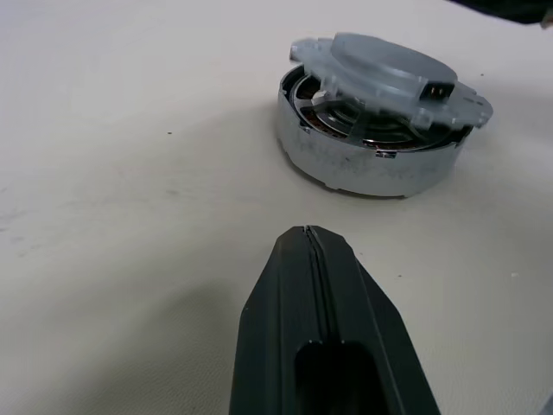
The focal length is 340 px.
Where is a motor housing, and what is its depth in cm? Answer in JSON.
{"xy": [367, 160], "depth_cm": 14.3}
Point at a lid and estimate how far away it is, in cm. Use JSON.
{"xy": [389, 73], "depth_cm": 13.5}
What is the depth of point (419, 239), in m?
0.143
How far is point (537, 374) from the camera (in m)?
0.107
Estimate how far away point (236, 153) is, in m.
0.174
